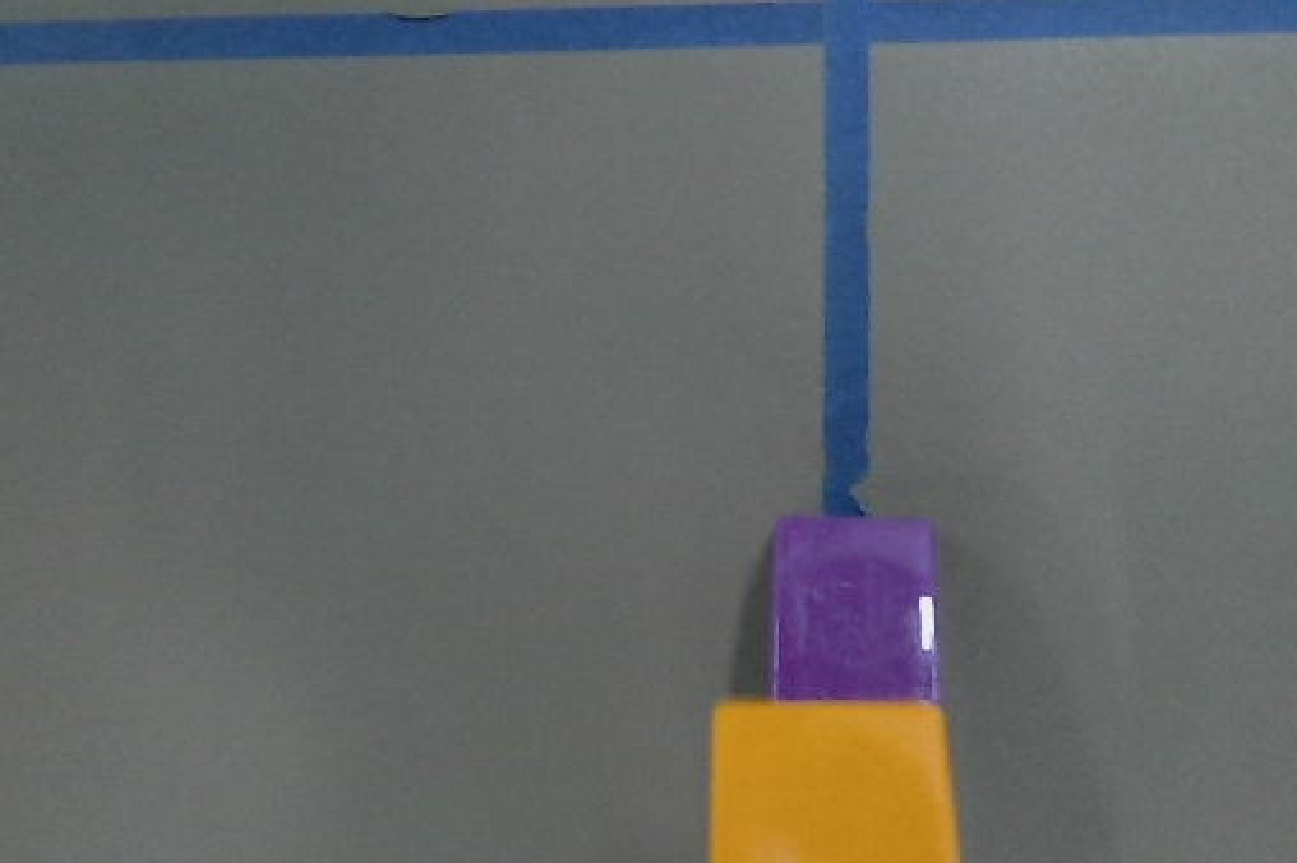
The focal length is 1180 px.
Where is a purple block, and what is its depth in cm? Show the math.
Pixel: (856, 580)
Opposite edges: (774, 610), (935, 610)
Span in the image = 935 - 774 = 161 px
Physical span: about 2.9 cm
Distance = focal length * physical span / span in the image = 1180 * 2.9 / 161 = 21.3 cm
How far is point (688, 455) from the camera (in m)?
0.253
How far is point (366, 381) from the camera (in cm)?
25.9
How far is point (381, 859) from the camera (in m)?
0.249
